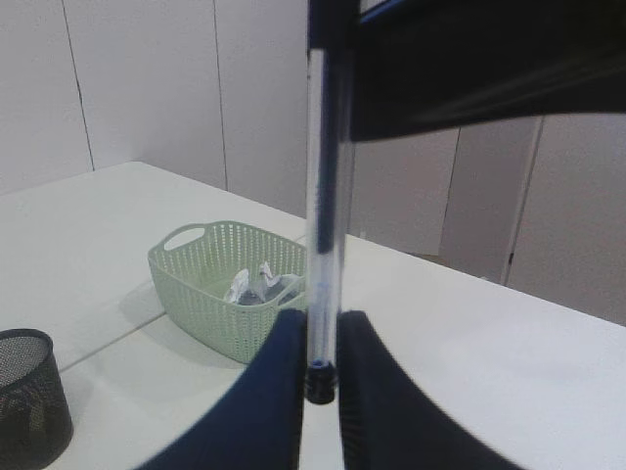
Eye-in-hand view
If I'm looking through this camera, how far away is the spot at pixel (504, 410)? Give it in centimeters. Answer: 50.6
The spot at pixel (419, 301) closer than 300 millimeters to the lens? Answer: no
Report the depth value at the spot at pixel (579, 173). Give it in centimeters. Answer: 144.9
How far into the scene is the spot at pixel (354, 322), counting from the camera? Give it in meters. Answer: 0.109
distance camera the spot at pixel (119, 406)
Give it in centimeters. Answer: 50.6
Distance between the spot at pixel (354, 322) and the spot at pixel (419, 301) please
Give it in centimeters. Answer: 60.1
